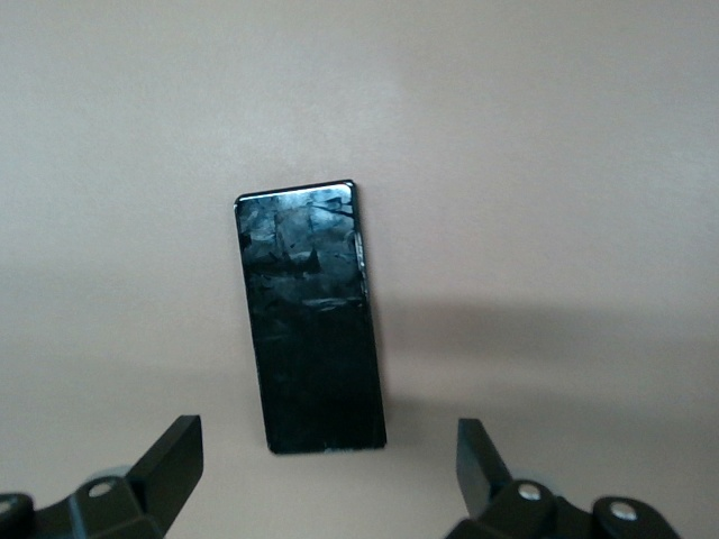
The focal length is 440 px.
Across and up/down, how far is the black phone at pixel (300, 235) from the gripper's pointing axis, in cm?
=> 2.4 cm to the left, then 7.0 cm up
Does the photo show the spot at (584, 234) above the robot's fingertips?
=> yes
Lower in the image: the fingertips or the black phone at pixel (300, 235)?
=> the fingertips
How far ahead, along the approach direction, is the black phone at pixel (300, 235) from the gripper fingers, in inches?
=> 3.7 in
